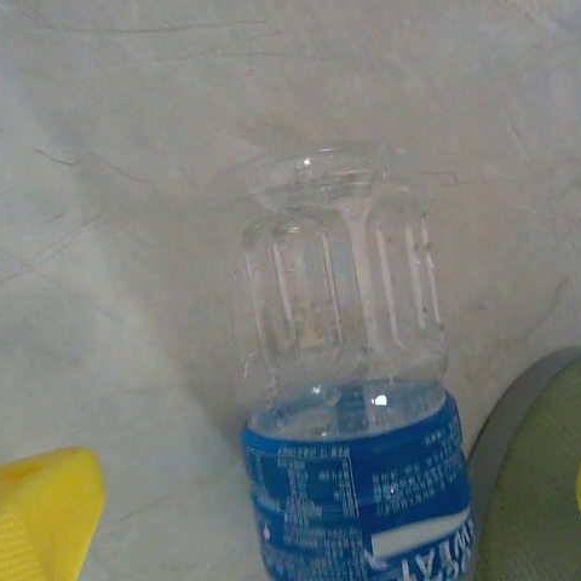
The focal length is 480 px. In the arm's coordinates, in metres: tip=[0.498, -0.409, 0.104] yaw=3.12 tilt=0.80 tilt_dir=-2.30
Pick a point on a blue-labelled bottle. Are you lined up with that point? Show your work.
Blue-labelled bottle: at (355, 453)
Going straight down, the gripper lands at: (265, 444)
Error right in the image ~ 0.015 m
Error up in the image ~ 0.000 m
Image right, in the arm's axes = (cos(yaw), sin(yaw)) = (cos(3.12), sin(3.12)) = (-1.000, 0.022)
Image up, in the arm's axes = (-sin(yaw), cos(yaw)) = (-0.022, -1.000)
Move = error right * image right + error up * image up = 0.015 * (-1.000, 0.022) + 0.000 * (-0.022, -1.000) = (-0.015, 0.000) m
Goal = tip + move = (0.498, -0.409) + (-0.015, 0.000) = (0.483, -0.409) m
Length of the move = sqrt((-0.015)**2 + 0.000**2) = 0.015 m
Lined up (within 0.02 m)? 0.015 < 0.02, so yes
